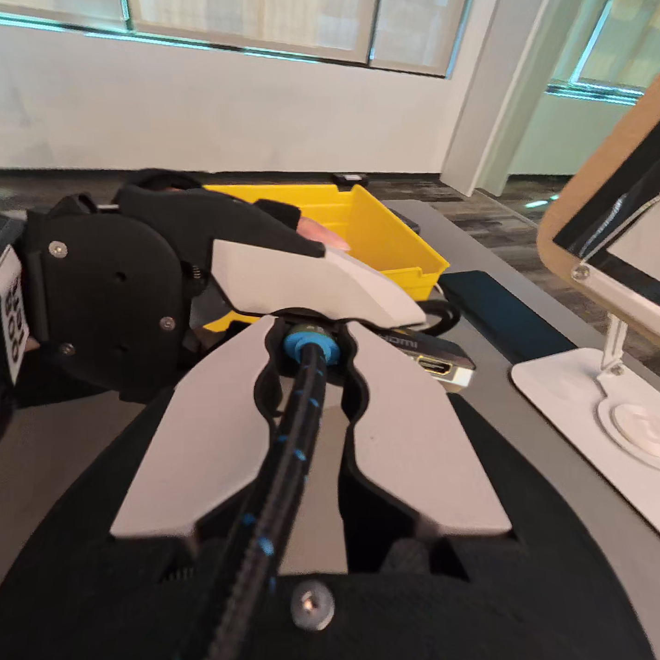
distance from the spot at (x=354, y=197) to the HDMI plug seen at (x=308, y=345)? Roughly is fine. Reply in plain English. About 44 centimeters.
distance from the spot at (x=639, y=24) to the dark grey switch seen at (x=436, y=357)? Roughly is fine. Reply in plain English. About 508 centimeters.
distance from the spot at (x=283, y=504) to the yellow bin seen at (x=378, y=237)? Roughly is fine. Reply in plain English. About 44 centimeters.
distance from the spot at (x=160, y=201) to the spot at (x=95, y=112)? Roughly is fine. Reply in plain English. About 277 centimeters.
